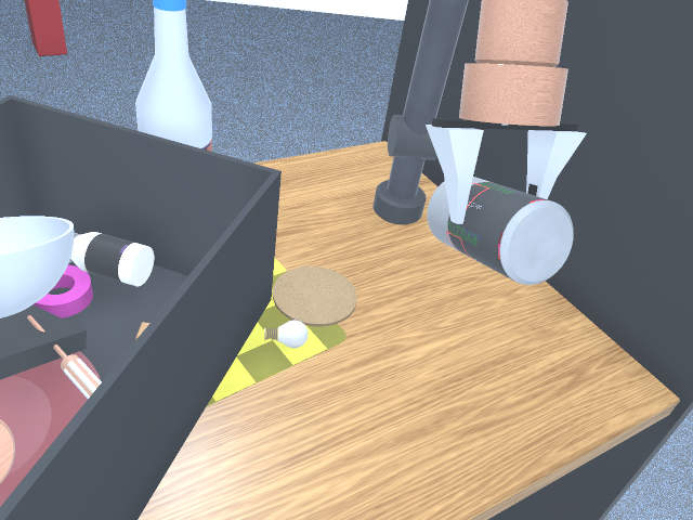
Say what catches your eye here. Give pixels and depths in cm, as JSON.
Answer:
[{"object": "bottle", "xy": [113, 258], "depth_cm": 62.0}, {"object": "coaster", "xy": [314, 296], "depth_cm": 69.5}, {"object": "bulb", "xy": [288, 334], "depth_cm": 61.7}, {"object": "can", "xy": [506, 231], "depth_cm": 43.9}]

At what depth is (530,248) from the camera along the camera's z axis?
1.468ft

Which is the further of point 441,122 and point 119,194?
point 119,194

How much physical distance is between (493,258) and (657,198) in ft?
0.91

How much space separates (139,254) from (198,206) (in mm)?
78

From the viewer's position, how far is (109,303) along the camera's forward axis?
643 millimetres

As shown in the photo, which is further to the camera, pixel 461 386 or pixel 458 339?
pixel 458 339

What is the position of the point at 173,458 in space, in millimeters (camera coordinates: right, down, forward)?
(-148, 170, 516)

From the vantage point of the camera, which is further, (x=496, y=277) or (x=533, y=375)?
(x=496, y=277)

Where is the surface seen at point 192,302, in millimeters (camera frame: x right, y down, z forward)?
(-116, 32, 454)

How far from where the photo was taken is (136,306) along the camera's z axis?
0.65 m

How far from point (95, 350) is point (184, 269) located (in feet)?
0.45

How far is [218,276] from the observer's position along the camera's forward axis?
493 mm

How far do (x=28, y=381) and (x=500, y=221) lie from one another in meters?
0.44

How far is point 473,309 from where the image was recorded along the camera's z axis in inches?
28.45

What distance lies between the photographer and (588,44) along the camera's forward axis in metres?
0.65

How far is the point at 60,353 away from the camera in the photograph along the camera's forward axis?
1.726ft

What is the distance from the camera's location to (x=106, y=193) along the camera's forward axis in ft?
2.15
